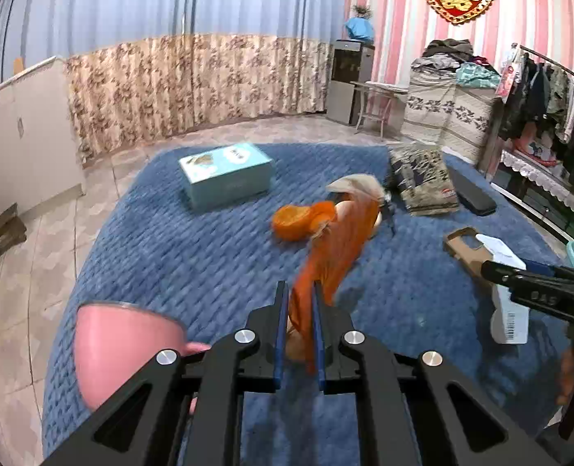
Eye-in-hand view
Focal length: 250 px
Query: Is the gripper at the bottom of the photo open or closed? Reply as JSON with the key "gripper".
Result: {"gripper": "open"}
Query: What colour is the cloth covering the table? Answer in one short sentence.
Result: The tablecloth is blue.
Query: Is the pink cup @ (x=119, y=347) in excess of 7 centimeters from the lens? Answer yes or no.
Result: Yes.
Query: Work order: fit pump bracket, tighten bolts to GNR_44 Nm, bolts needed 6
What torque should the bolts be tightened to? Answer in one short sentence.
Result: The bolts should be tightened to GNR_44 Nm.
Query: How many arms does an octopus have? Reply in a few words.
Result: Eight arms.
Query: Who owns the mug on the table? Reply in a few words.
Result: Can't tell from the photo.
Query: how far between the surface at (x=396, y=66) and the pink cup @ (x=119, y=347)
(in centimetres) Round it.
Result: Approx. 311 centimeters.
